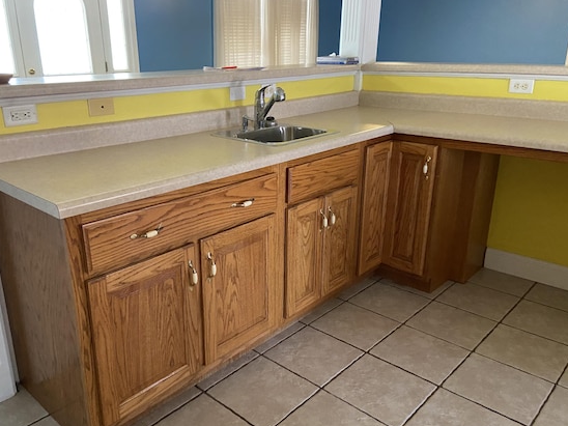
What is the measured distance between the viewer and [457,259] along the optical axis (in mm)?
2757

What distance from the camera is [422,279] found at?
2.65 metres

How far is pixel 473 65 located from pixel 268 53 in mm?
4142

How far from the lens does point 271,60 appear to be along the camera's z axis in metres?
6.59

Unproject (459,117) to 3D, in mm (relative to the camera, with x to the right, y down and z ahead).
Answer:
(919, -499, 2686)

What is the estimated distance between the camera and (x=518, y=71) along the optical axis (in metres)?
2.62

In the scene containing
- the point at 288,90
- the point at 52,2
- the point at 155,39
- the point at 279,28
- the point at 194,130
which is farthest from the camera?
the point at 279,28

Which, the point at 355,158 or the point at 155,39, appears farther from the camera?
the point at 155,39

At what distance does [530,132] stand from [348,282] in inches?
41.6

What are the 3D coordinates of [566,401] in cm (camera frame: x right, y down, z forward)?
(104, 69, 188)

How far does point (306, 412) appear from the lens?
5.89ft

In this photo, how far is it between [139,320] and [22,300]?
0.45m

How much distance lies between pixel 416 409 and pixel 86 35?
4133mm

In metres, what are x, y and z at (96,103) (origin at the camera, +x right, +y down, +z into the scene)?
(-0.71, -0.42, 1.89)

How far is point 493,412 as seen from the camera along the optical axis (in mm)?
1819

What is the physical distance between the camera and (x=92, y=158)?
5.80 feet

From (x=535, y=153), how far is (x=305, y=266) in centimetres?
106

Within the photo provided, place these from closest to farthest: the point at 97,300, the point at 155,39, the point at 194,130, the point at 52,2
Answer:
the point at 97,300, the point at 194,130, the point at 52,2, the point at 155,39

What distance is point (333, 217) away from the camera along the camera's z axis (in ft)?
7.32

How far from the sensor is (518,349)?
220 centimetres

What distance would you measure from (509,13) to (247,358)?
19.8ft

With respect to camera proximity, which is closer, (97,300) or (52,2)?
(97,300)

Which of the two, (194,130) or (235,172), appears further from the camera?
(194,130)
